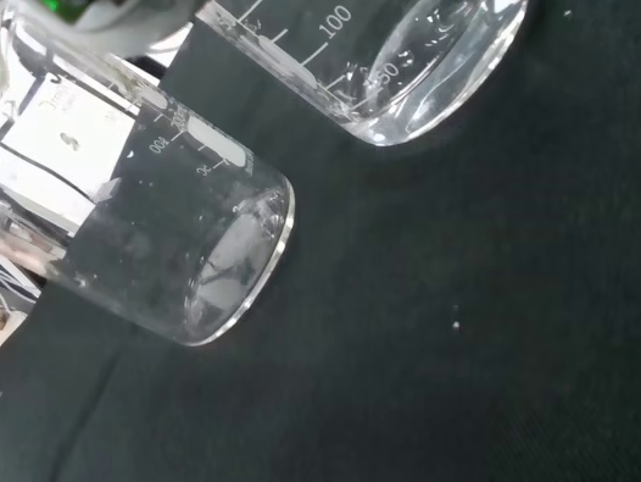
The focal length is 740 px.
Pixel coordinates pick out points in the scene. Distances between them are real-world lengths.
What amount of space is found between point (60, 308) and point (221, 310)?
22.8 cm

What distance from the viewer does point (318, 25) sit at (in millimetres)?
179

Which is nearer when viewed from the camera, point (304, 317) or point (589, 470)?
point (589, 470)

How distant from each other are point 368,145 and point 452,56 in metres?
0.04

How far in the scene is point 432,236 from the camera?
16.6cm

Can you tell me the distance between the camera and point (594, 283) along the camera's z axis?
121 mm

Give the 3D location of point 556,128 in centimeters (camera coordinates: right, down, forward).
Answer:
(4.8, -2.3, 15.0)

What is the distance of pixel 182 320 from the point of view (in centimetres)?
22.7

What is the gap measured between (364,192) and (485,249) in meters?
0.06

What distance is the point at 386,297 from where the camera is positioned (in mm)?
167

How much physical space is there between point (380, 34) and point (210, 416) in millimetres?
111

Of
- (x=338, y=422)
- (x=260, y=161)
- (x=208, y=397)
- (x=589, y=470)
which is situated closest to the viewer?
(x=589, y=470)

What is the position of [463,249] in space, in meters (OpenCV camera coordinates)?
(0.030, 0.002, 0.154)

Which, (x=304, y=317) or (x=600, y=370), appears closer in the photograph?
(x=600, y=370)

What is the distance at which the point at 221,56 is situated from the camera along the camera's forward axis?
440 mm

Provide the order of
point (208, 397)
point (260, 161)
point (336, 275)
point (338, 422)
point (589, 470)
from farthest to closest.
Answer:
point (260, 161) > point (208, 397) > point (336, 275) > point (338, 422) > point (589, 470)

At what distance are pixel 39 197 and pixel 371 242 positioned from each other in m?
0.09

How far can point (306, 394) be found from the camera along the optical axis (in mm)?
173

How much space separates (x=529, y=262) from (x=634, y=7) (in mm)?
59

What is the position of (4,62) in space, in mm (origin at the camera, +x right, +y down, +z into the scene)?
(-77, -43, 184)

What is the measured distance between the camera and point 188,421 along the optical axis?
21.5 cm

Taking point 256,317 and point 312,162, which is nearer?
point 256,317

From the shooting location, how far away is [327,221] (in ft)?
0.69
